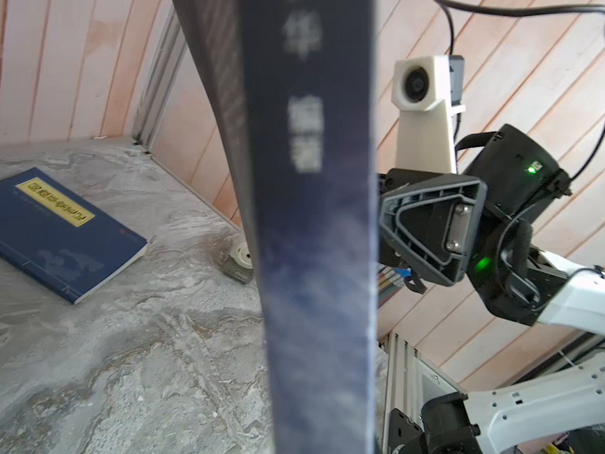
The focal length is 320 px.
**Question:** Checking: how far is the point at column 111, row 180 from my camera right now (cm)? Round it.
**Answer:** 59 cm from the camera.

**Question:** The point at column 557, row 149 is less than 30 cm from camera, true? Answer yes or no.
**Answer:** No.

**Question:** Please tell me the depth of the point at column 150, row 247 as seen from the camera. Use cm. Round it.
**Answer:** I'd say 53 cm.

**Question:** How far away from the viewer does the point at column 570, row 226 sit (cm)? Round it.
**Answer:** It's roughly 58 cm from the lens.

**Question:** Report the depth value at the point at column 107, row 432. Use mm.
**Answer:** 322 mm or so.

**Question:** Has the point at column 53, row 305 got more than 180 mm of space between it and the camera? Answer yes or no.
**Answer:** Yes.

